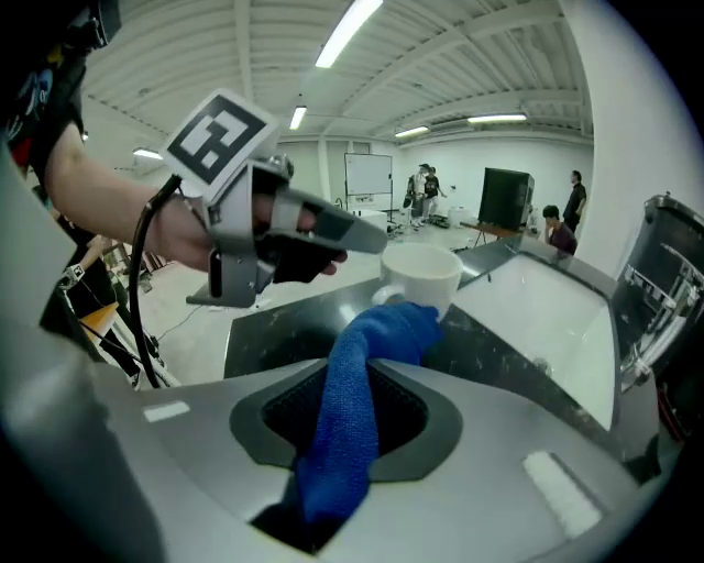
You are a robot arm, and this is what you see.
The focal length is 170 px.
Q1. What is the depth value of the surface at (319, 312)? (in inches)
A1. 8.4 inches

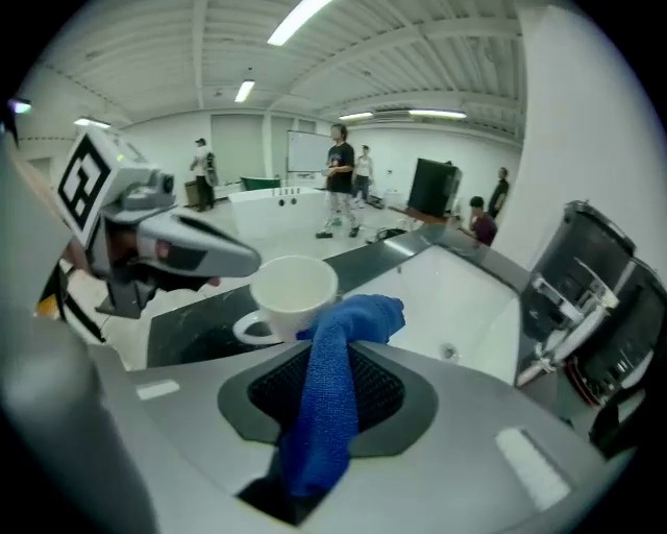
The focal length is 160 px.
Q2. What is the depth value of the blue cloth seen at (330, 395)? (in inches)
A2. 2.7 inches

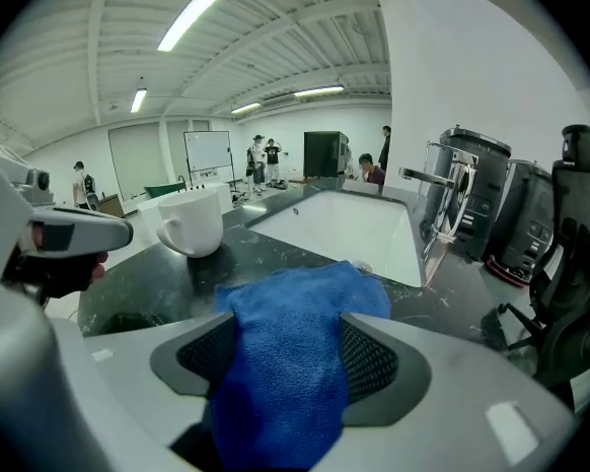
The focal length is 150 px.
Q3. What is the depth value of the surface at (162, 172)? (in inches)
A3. 142.4 inches

